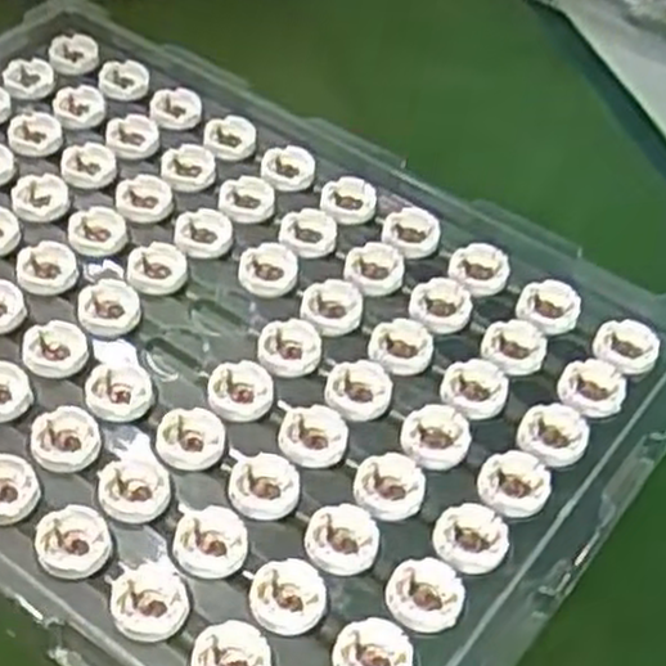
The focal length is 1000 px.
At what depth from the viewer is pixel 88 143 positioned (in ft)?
1.44

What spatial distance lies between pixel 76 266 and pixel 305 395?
0.10 m

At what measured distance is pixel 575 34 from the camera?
0.56 metres

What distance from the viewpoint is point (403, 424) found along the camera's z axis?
1.144 feet

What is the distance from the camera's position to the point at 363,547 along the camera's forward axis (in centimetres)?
30.9

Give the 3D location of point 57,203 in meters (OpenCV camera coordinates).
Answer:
(-0.112, -0.052, 0.409)

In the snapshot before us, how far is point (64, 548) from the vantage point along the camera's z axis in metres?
0.30

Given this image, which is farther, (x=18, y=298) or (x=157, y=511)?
(x=18, y=298)

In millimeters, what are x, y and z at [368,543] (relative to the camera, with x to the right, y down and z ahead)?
(11, 66, 311)

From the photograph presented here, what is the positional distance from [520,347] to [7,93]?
0.25 meters

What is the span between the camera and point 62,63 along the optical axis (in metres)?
0.48

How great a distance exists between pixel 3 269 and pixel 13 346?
39 millimetres

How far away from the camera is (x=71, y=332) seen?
36.1 centimetres

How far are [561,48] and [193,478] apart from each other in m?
0.33

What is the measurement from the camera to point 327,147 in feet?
1.48

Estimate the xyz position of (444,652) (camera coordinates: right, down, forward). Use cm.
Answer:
(3.3, 9.4, 28.9)

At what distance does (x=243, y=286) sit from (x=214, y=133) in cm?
9.2

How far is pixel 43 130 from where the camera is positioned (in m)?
0.44

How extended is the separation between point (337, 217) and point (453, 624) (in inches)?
7.34
